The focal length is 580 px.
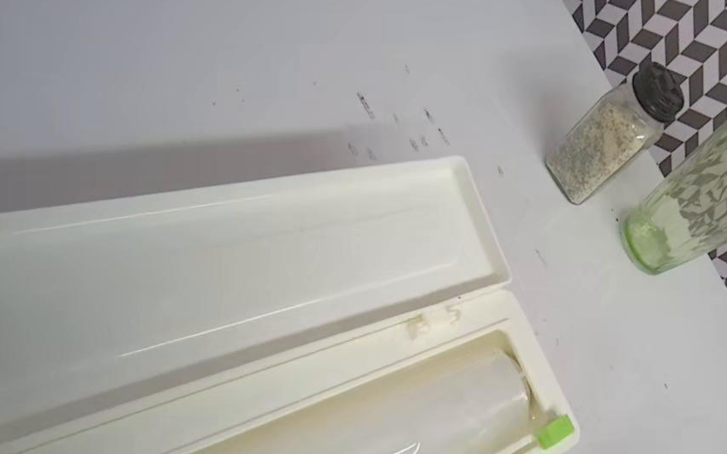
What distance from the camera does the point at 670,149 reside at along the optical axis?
2.089 ft

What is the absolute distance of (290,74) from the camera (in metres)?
0.449

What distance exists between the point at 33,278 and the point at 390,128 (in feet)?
0.920

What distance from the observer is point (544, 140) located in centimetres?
55.2

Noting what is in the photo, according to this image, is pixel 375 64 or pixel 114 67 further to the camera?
pixel 375 64

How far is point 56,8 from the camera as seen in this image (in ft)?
1.303

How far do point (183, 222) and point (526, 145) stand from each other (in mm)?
357

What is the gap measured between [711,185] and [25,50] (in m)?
0.466

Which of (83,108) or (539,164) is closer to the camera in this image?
(83,108)

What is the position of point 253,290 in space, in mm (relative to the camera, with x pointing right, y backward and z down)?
(-47, -268, 29)

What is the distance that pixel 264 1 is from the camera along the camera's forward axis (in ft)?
1.560

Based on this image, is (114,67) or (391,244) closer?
(391,244)

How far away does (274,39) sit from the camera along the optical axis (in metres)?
0.460

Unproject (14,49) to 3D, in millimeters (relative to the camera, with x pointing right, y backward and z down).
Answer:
(-189, -372, -89)

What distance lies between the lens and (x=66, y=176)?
34.1cm

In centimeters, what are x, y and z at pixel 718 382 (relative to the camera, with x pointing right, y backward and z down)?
(34.5, -49.9, 14.1)

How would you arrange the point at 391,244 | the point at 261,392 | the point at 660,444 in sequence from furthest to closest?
the point at 660,444 > the point at 391,244 > the point at 261,392

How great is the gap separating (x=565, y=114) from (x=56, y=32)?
17.31 inches

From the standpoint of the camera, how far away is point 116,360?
0.242 metres

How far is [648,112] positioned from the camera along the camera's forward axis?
1.339 ft

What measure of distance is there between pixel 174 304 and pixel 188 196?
0.158 feet

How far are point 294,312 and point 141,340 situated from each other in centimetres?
6.2

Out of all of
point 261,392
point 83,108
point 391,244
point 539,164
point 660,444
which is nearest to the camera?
point 261,392
